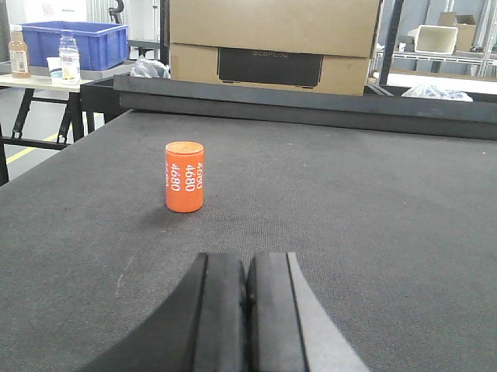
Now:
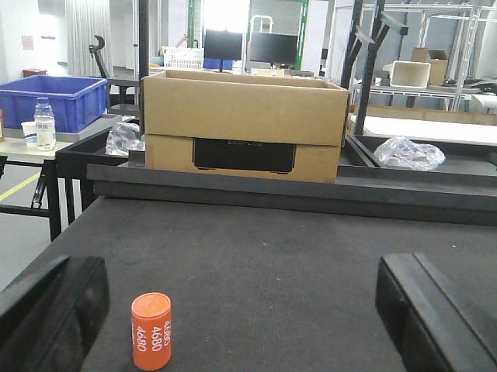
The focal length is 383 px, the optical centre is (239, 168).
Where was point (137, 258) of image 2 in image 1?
hidden
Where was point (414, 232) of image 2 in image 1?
[442, 143]
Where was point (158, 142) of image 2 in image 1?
[184, 53]
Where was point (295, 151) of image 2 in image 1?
[322, 63]
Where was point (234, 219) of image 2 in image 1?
[258, 128]
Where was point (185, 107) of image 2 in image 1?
[210, 14]
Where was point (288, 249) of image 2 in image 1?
[314, 149]
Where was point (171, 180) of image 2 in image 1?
[196, 91]
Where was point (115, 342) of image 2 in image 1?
[148, 194]
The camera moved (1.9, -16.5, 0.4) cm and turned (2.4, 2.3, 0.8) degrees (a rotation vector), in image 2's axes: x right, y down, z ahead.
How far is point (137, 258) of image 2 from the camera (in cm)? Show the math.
Match in image 1: hidden, so can't triangulate
Depth ≈ 67.6 cm
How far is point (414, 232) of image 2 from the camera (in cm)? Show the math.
Match in image 1: (442, 143)
Lens distortion: small
Corrected for the turn = (442, 143) rotated by (-2.4, -2.3, -0.8) degrees = (422, 157)
Parallax in y = 157 − 232 = -75 px
Pixels from centre = 157 − 168 = -11 px
Depth = (focal length × move down − pixels from centre × move ahead) ÷ parallax = (383 × (-16.5) − (-11) × 0.4) ÷ (-75) = (-6319.5 − (-4.4)) ÷ (-75) = -6315.1 ÷ (-75) = 84.2 cm
